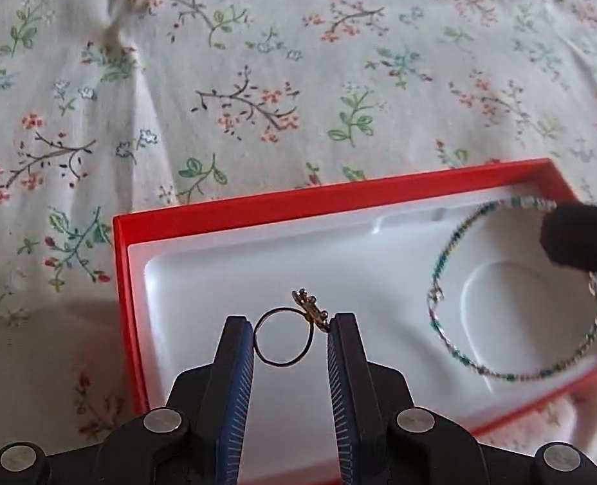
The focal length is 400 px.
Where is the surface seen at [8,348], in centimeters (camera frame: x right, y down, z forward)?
(-10.8, 4.3, 13.0)

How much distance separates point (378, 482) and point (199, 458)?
32 mm

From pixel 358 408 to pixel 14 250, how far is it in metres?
0.143

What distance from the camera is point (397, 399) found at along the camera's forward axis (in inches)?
3.31

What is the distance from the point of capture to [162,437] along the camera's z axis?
70 mm

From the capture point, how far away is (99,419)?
129mm

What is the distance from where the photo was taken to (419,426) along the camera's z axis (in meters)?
0.074

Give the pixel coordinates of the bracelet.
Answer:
(450,274)

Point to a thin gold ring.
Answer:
(286, 339)

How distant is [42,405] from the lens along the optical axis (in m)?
0.125

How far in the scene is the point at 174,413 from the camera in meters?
0.077

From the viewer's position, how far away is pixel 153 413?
76 mm

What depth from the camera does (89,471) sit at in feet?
0.215

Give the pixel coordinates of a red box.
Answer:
(192, 220)

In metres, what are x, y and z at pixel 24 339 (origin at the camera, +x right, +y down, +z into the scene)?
(-0.101, 0.039, 0.133)
